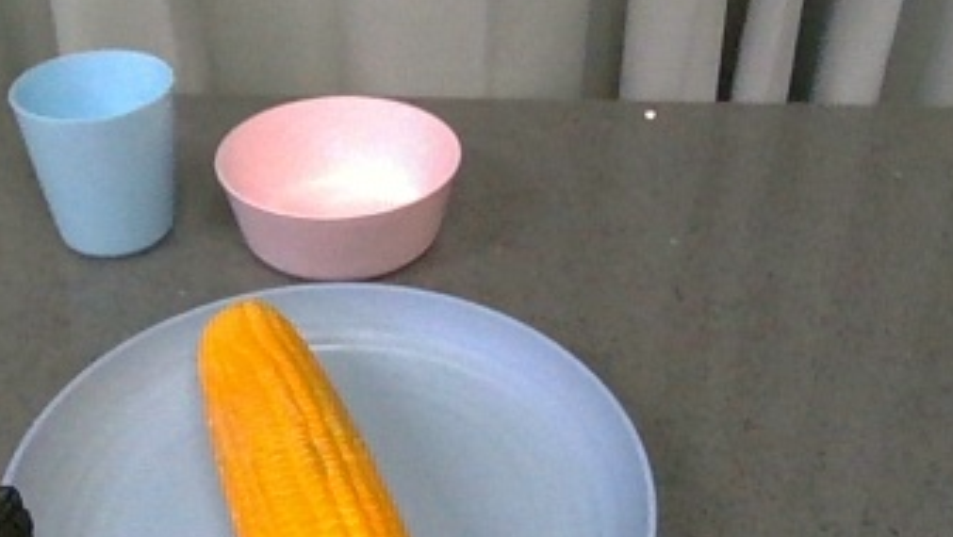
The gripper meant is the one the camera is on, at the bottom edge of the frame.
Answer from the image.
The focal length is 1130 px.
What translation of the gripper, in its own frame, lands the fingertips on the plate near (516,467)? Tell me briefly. You'd move 3.5cm to the right, 21.1cm down and 25.5cm forward.
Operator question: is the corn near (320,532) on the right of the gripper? Nope
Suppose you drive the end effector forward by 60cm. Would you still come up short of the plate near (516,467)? Nope
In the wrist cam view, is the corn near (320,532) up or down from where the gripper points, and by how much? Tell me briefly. Move 17.6cm down.
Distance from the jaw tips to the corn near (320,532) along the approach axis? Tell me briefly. 18.3cm from the fingertips.
